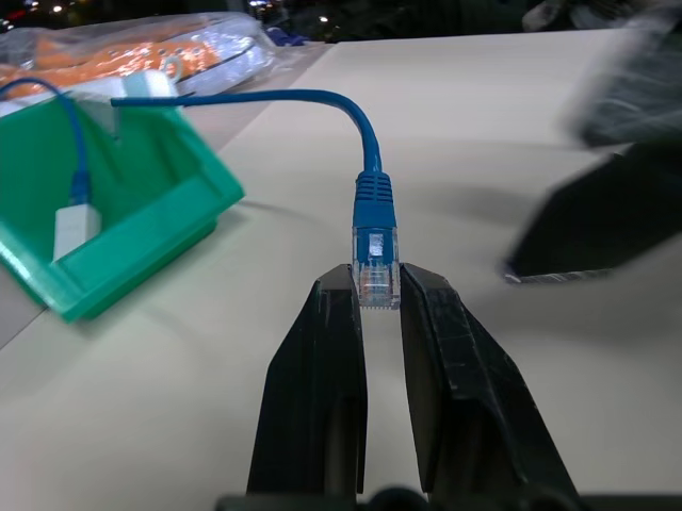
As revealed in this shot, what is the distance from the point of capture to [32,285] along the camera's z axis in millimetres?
189

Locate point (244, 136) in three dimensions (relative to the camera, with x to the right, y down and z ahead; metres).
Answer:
(-0.088, -0.111, 0.388)

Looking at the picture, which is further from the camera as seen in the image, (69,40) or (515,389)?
(69,40)

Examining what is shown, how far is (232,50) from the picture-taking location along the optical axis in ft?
1.455

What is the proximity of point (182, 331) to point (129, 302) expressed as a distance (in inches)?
1.80

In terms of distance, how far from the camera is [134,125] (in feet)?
0.853

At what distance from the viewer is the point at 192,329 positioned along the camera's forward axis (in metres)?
0.209

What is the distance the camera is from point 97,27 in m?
0.460

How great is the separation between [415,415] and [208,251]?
0.207 m

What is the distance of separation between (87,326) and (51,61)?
31.2cm

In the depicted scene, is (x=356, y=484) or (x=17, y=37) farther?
(x=17, y=37)

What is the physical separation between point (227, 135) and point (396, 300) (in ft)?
1.132

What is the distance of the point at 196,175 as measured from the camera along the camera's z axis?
0.244 m

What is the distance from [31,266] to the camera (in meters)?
0.192

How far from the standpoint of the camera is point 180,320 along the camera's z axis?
21.5 centimetres

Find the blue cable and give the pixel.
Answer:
[373,214]

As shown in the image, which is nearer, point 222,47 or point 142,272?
point 142,272

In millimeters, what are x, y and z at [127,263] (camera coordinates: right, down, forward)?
(-106, 4, 210)
